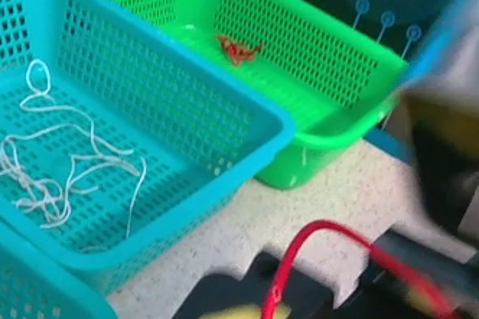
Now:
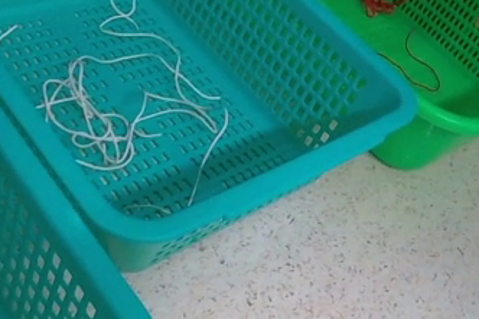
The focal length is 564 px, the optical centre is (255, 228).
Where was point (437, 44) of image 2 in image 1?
[301, 83]
